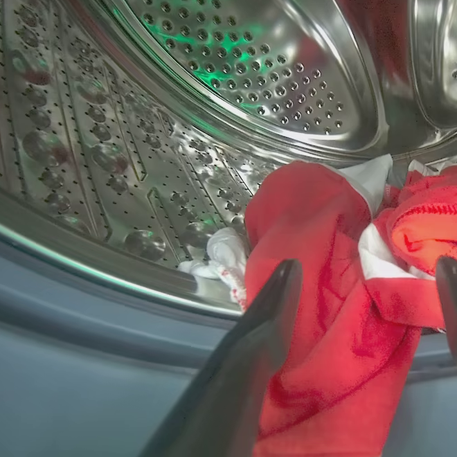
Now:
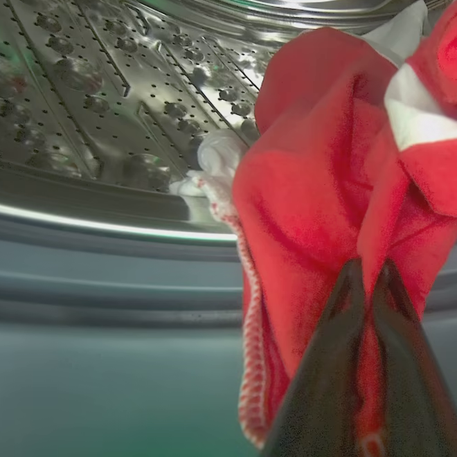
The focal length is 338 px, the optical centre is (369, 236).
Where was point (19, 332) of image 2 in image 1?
[63, 362]
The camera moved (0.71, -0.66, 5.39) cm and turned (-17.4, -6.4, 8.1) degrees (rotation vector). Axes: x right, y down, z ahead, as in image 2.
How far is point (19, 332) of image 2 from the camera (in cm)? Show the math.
Same point in image 1: (63, 362)
Lens distortion: too large to triangulate
Estimated depth ≈ 9.8 cm
